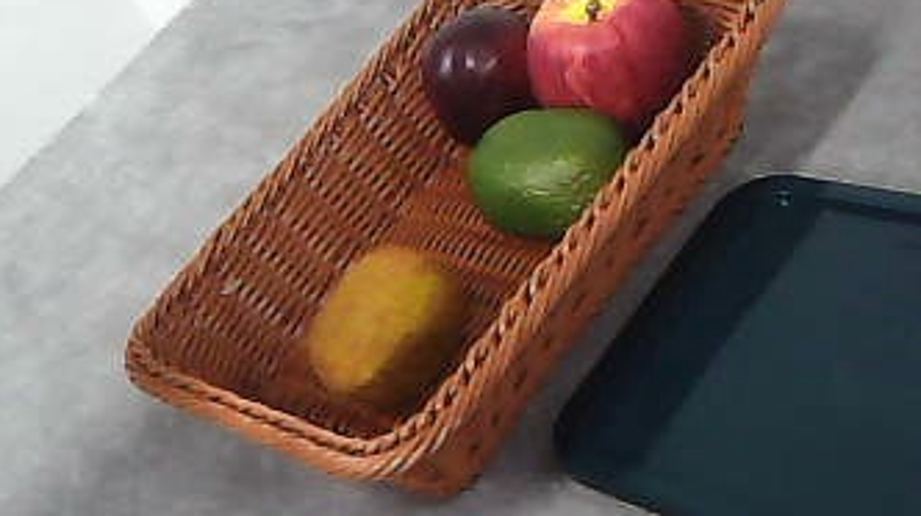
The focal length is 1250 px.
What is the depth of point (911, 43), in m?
0.545
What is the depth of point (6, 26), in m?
1.505
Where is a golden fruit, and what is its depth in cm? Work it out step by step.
Pixel: (392, 325)
Opposite edges: (338, 399), (439, 256)
Apparent size = sqrt((439 - 338)^2 + (399 - 256)^2) = 175 px
True size ≈ 7.2 cm
Depth = focal length * true size / apparent size = 1250 * 7.2 / 175 = 51.4 cm
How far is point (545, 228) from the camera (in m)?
0.521
